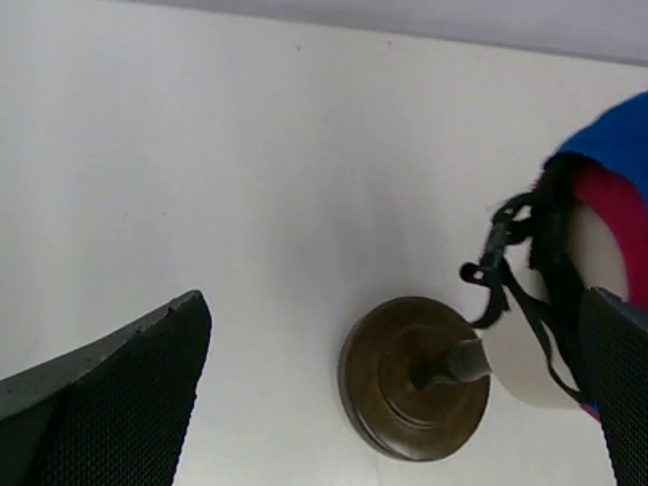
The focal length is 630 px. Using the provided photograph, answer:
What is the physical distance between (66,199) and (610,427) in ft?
1.690

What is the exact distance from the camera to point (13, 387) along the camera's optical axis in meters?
0.097

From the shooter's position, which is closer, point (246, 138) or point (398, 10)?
point (246, 138)

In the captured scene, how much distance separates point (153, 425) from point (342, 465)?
0.469m

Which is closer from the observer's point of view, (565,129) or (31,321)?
(31,321)

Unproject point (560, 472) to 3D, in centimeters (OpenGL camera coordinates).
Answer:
(24.4, -23.7, -62.6)

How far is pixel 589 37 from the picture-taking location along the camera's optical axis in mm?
824

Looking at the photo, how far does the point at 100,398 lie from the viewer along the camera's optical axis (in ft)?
0.328

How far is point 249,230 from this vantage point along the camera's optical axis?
59.8 centimetres

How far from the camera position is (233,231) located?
1.944ft

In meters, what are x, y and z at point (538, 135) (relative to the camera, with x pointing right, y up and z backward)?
(0.269, 0.135, -0.760)

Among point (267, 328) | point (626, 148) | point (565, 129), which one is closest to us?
point (626, 148)

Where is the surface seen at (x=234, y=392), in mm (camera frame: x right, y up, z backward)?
(-74, -127, -549)

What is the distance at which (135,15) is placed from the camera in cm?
62.7

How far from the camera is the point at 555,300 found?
0.262 meters

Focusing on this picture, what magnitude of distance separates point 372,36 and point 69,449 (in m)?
0.690

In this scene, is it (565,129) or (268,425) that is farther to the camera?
(565,129)

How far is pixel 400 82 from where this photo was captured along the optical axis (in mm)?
711

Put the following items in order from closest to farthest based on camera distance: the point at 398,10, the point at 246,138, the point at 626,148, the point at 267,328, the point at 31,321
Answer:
the point at 626,148, the point at 31,321, the point at 267,328, the point at 246,138, the point at 398,10

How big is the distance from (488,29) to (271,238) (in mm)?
410

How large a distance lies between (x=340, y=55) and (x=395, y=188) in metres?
0.165

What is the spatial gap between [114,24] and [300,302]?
31.9 cm

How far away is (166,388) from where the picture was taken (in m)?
0.126
